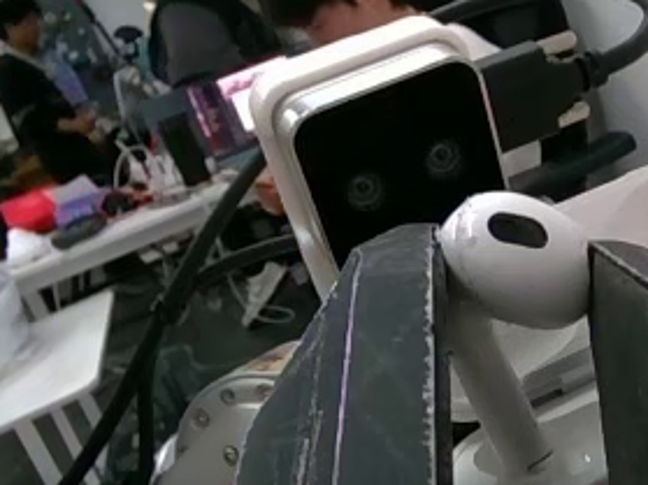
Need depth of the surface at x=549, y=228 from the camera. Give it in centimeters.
9.8 cm
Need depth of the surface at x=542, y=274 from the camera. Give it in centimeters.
9.4 cm
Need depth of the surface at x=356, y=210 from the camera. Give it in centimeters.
18.0 cm
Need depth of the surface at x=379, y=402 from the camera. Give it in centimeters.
6.5 cm
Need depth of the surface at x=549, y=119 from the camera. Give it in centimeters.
19.4 cm
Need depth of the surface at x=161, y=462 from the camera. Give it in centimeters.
26.9 cm
